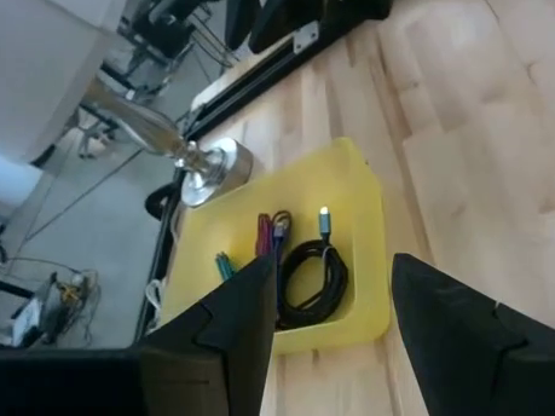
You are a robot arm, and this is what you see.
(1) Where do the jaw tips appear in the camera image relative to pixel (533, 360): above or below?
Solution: above
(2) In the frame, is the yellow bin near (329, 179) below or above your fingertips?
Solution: above
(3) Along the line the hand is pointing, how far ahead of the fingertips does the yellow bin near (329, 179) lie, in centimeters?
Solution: approx. 33.4 centimeters
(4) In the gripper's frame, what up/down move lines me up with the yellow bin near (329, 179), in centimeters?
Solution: down by 7.2 centimeters
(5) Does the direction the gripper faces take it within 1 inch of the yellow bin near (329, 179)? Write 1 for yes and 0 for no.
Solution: 0
